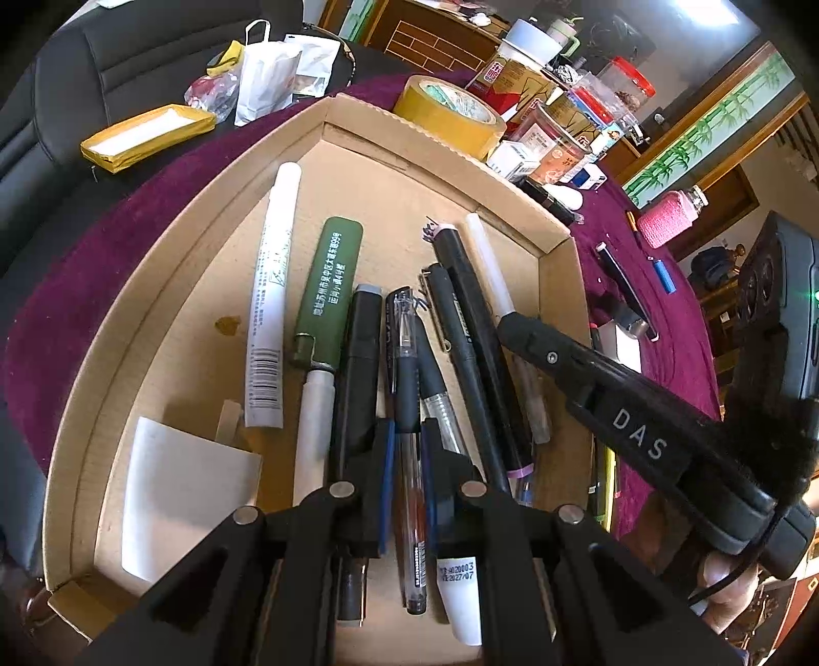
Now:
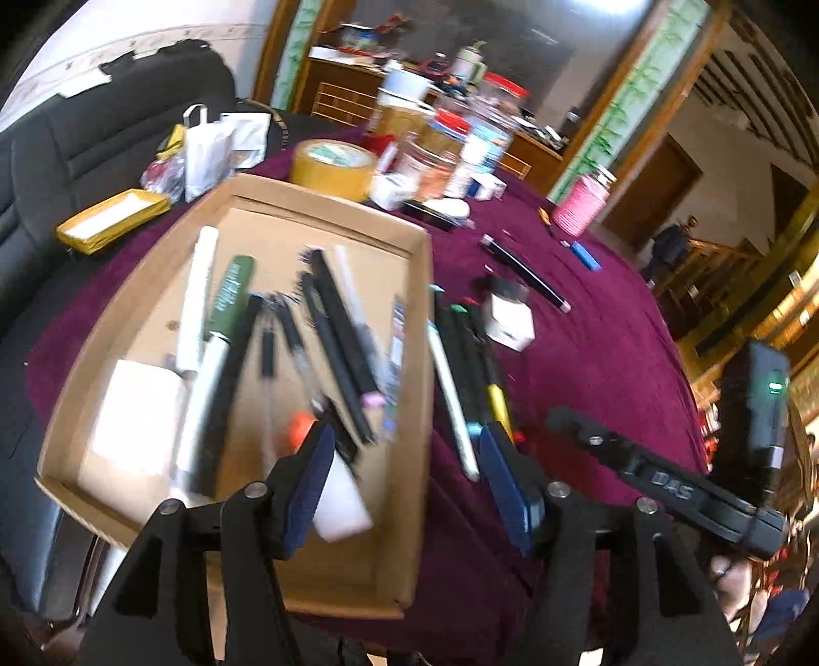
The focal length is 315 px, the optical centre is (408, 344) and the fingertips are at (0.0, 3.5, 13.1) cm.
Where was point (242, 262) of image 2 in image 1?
[344, 229]
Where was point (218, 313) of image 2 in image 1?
[315, 319]
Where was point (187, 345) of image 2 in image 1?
[261, 374]
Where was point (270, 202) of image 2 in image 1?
[378, 142]
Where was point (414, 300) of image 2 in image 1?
[556, 323]
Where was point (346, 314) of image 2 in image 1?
[498, 337]
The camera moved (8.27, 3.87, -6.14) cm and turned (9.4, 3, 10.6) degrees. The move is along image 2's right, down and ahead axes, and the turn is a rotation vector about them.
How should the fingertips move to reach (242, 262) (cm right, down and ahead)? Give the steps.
In image 1: (344, 229)
Lens distortion: too large to triangulate
Depth ≈ 21.4 cm
Right of the camera ≈ -12.8 cm
Down from the camera ≈ -6.4 cm
Offset = (right, down, depth) − fingertips = (-12.8, -6.4, 21.4) − (0.0, 3.5, 13.1) = (-12.8, -9.9, 8.3) cm
Between the fingers? no
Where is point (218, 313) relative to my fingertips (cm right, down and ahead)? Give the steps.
In image 1: (315, 319)
Lens distortion: too large to triangulate
Depth ≈ 18.3 cm
Right of the camera ≈ -12.7 cm
Down from the camera ≈ -2.1 cm
Offset = (right, down, depth) − fingertips = (-12.7, -2.1, 18.3) − (0.0, 3.5, 13.1) = (-12.7, -5.6, 5.2) cm
Between the fingers? no
